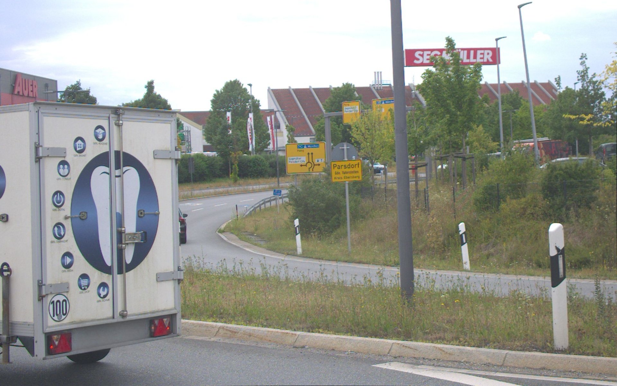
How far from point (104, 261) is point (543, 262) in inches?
760

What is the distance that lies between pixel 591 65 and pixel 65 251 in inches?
1817

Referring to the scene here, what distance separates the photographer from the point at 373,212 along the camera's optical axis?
44011 mm

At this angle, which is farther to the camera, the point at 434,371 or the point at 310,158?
the point at 310,158

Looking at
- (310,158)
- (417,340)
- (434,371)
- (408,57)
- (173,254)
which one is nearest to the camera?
(173,254)

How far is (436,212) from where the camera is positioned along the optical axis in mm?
36332

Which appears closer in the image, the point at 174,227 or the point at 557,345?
the point at 174,227

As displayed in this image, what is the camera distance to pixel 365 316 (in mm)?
11051

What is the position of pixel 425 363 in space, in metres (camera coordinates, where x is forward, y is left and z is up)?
(9.00, -0.98, -1.42)

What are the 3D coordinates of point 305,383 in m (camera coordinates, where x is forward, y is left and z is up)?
(8.23, 0.01, -1.44)

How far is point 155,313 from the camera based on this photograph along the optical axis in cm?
799

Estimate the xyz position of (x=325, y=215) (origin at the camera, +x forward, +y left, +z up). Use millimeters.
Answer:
(43749, -757, -1039)

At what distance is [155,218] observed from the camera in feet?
25.9

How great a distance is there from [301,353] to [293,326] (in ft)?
4.09

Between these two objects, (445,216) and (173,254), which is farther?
(445,216)

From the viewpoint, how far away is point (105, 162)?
7607 millimetres

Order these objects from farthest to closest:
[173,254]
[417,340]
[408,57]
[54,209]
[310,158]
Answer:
[310,158]
[408,57]
[417,340]
[173,254]
[54,209]

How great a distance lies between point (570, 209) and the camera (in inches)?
1114

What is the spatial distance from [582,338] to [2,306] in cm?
486

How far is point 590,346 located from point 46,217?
445 cm

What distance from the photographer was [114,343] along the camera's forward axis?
771 cm

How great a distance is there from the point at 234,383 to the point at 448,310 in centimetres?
432

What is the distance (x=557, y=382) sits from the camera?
806 cm
